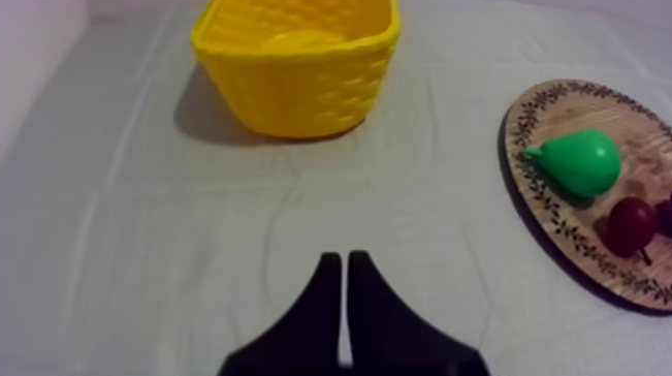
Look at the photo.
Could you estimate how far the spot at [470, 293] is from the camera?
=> Approx. 29.7 centimeters
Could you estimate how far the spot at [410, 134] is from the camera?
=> Approx. 41.3 centimeters
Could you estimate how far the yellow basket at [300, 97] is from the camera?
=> Approx. 34.6 centimeters
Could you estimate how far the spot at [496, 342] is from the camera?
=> Approx. 26.8 centimeters
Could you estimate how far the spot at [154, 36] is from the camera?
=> Approx. 55.3 centimeters
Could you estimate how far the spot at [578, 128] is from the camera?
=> Approx. 42.2 centimeters
